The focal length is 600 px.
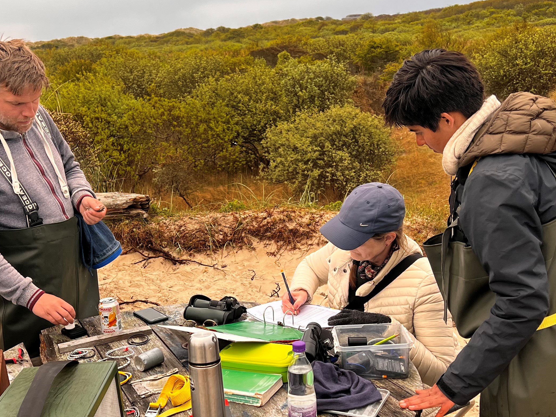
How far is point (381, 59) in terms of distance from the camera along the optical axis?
28.2 meters

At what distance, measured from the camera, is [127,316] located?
3.12m

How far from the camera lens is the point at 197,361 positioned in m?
1.63

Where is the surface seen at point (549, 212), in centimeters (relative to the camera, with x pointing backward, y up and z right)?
(-203, -2, 88)

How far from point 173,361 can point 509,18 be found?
47838mm

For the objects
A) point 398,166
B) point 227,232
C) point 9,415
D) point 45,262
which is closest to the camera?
point 9,415

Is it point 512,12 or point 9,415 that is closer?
point 9,415

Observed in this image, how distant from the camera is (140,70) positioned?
21198mm

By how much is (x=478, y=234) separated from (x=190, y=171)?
10715 mm

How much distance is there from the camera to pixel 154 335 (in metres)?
2.82

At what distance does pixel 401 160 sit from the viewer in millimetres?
16764

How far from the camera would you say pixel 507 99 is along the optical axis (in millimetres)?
2144

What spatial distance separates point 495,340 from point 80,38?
56.3 meters

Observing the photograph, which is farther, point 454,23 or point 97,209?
point 454,23

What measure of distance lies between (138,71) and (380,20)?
42.2 m

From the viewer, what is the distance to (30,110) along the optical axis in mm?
2687

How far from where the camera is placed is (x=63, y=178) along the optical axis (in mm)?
2987

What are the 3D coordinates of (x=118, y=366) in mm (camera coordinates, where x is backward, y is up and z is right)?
(-2450, -670, -677)

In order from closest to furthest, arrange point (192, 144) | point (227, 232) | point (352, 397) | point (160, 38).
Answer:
1. point (352, 397)
2. point (227, 232)
3. point (192, 144)
4. point (160, 38)

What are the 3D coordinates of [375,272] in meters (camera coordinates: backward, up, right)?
(-3.17, -0.34, 0.51)

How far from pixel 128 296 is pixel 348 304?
3.53 meters

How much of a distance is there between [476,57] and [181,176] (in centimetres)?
1487
